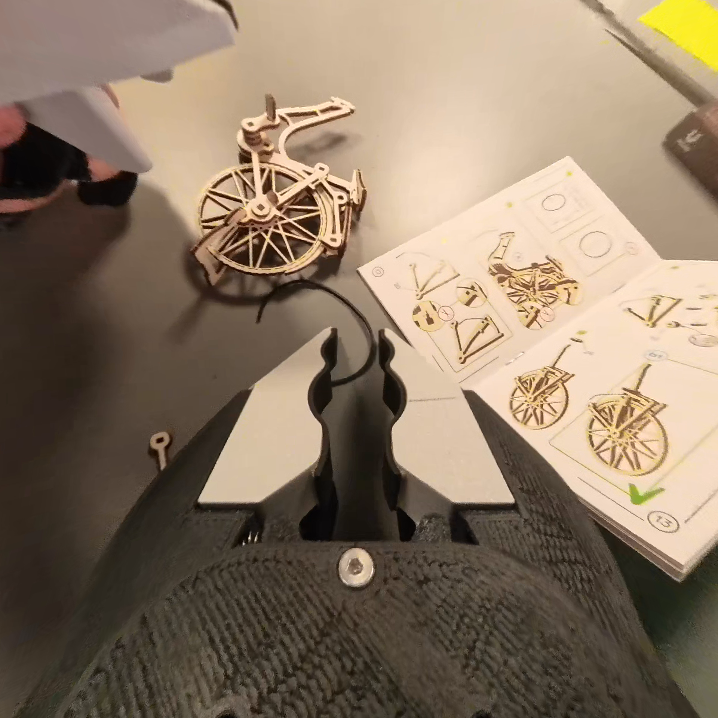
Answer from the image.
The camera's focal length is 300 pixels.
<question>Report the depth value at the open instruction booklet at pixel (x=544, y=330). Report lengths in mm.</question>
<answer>163</answer>
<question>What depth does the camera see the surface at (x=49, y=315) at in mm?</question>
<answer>149</answer>
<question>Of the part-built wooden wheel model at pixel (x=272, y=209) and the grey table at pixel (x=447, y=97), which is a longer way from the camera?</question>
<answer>grey table</answer>
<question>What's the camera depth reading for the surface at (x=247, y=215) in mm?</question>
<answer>151</answer>
